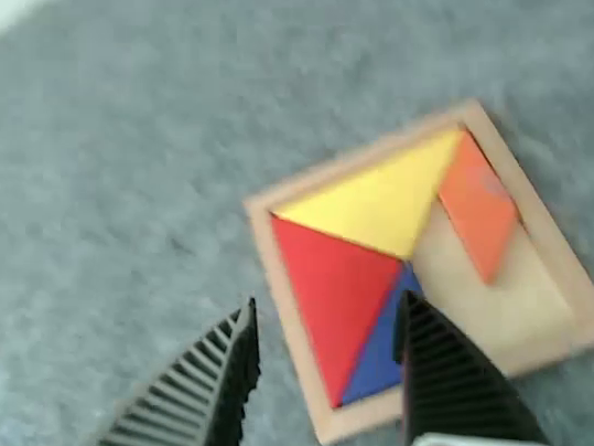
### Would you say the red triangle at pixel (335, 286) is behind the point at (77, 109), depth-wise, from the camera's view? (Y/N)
N

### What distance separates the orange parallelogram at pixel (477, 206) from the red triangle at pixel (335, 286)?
~0.070m

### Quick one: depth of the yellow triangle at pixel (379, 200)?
It's 0.227m away.

